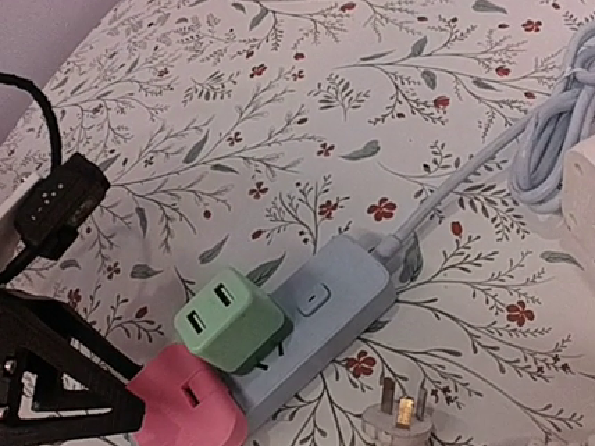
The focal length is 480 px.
1. I need to know which is nearer the camera, point (562, 350) or point (292, 18).
point (562, 350)
2. I need to know which is nearer the camera, point (396, 428) or point (84, 38).
point (396, 428)
3. I need to know which is nearer the camera, point (285, 110) or point (39, 366).
point (39, 366)
